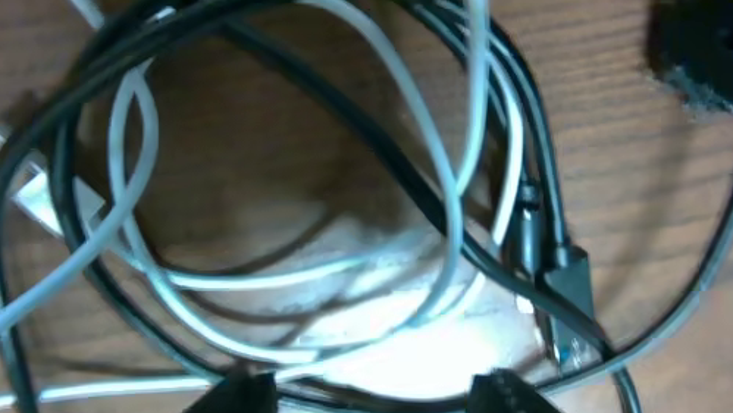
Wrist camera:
Input: quick q: the spot at pixel 517,394 farther from cam than the spot at pixel 12,202? Format: JSON
Output: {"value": false}
Input: Hey, which is nearer the camera, the spot at pixel 19,108 or the spot at pixel 699,210? Format: JSON
Output: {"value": "spot at pixel 19,108"}
Input: At what distance from the camera does the spot at pixel 583,131 appear in centimetres? Format: JSON
Output: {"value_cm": 12.9}
Input: What's the camera's distance to the spot at pixel 0,141 in centimetres? Format: JSON
Output: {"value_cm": 11.1}
Input: In this photo, does the spot at pixel 475,146 lie less than 20 cm from the point the shot was taken from? Format: JSON
Output: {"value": true}
Input: How far apart, point to point, are the spot at pixel 0,141 and the spot at pixel 517,394 in centimetres? Format: JSON
Output: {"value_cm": 12.4}
Input: So how far is the spot at pixel 19,108 from the spot at pixel 12,202 in centimetres? Format: JSON
Output: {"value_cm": 2.3}
